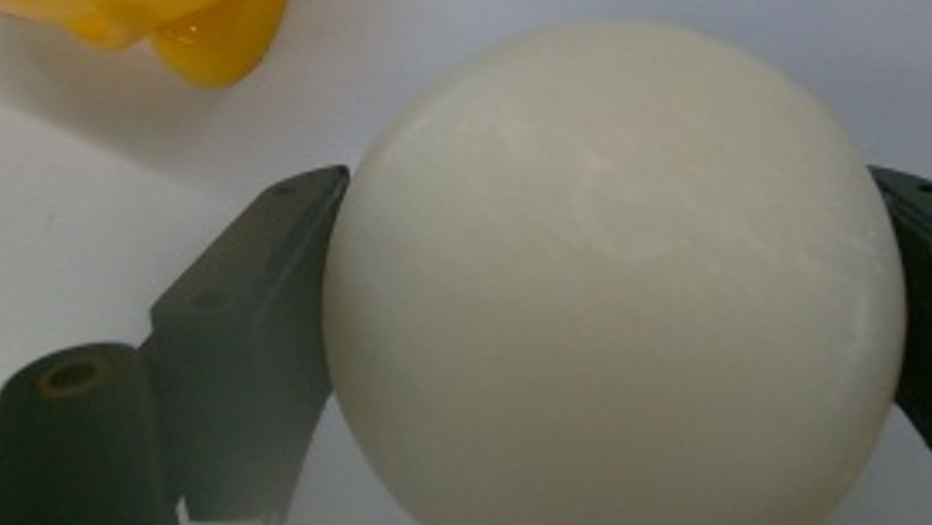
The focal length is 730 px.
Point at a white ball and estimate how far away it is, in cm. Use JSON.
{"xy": [617, 318], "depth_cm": 6.5}
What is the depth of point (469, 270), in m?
0.068
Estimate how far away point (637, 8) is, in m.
0.175
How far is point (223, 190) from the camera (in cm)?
17.5
